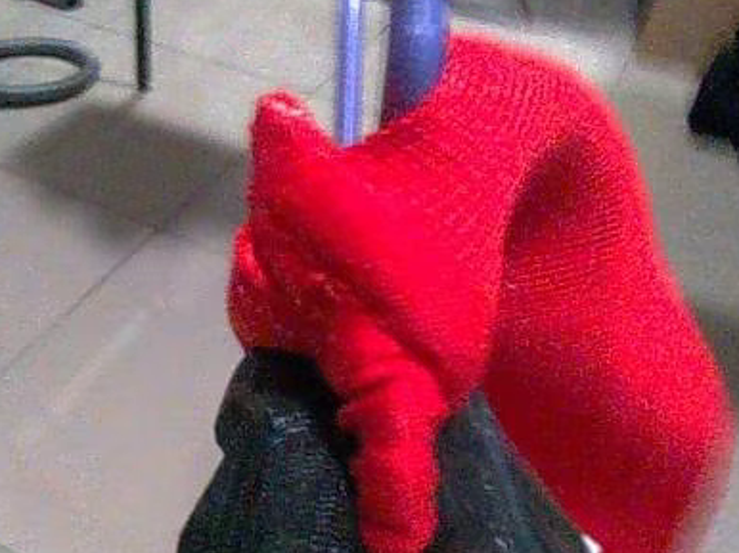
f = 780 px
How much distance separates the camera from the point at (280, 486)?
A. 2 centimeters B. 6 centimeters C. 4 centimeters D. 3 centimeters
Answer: B
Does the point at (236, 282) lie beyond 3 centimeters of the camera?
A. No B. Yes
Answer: B
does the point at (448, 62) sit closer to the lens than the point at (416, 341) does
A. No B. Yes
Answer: A
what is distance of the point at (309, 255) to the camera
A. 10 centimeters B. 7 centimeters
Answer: B
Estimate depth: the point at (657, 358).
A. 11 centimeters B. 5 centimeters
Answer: A
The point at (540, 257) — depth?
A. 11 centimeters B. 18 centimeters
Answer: A
